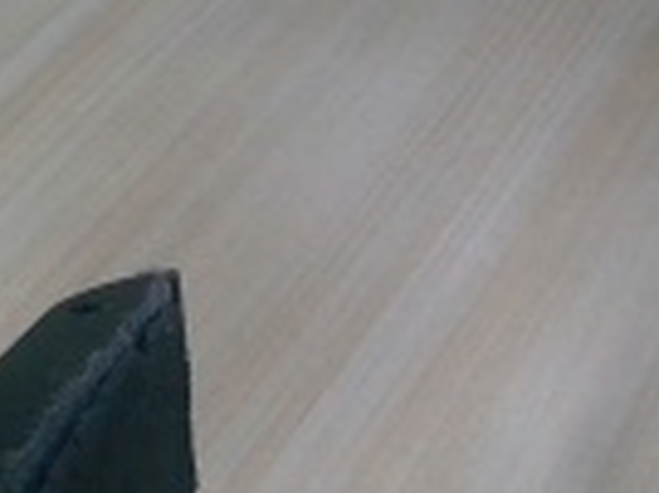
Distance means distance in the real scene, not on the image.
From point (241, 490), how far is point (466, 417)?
3.5 centimetres

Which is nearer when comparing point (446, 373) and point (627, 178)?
point (446, 373)

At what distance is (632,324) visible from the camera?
0.551 ft

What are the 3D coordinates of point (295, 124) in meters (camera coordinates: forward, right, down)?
(0.191, -0.005, -0.021)

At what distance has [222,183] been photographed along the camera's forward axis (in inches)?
7.18

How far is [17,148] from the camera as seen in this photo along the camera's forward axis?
0.607 feet

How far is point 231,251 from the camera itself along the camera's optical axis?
17.4cm

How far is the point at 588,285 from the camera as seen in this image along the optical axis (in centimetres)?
17.2

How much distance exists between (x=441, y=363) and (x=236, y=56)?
0.073 meters

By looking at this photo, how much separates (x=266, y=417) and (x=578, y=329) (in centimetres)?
5.1

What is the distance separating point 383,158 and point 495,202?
0.070ft

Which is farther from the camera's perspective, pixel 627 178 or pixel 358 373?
pixel 627 178

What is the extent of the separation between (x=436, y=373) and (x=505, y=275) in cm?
2.2

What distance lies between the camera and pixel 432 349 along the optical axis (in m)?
0.164

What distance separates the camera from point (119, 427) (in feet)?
0.278

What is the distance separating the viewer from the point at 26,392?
0.261 ft

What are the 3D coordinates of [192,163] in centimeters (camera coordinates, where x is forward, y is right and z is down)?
(18.5, -2.2, -1.4)

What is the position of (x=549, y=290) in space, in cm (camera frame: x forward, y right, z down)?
(17.1, 3.6, 0.7)

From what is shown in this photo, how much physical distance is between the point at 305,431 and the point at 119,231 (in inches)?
1.83

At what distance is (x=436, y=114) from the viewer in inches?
7.61
